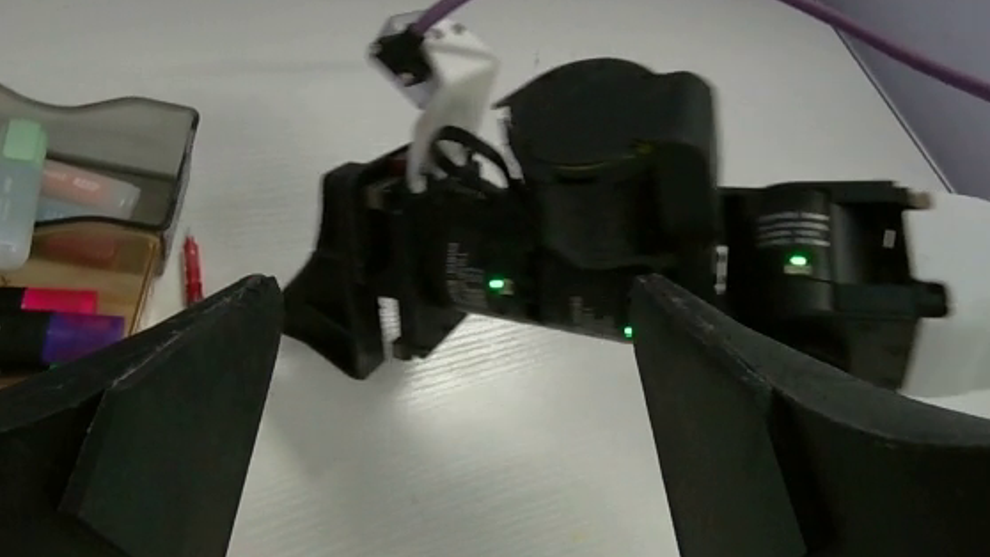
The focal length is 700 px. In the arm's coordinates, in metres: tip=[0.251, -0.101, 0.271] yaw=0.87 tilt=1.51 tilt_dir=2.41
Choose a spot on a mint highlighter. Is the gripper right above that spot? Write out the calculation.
Mint highlighter: at (4, 192)
Going straight down, the gripper lands at: (290, 525)
Offset right in the image: about -0.162 m
Offset up in the image: about 0.126 m
Image right, in the arm's axes = (cos(yaw), sin(yaw)) = (cos(0.87), sin(0.87)) = (0.645, 0.764)
Image up, in the arm's axes = (-sin(yaw), cos(yaw)) = (-0.764, 0.645)
Move = offset right * image right + offset up * image up = -0.162 * (0.645, 0.764) + 0.126 * (-0.764, 0.645) = (-0.201, -0.042) m
Goal = tip + move = (0.251, -0.101) + (-0.201, -0.042) = (0.050, -0.143) m
Distance to move = sqrt((-0.201)^2 + (-0.042)^2) = 0.205 m
Lined up (within 0.02 m)? 0.205 >= 0.02, so no
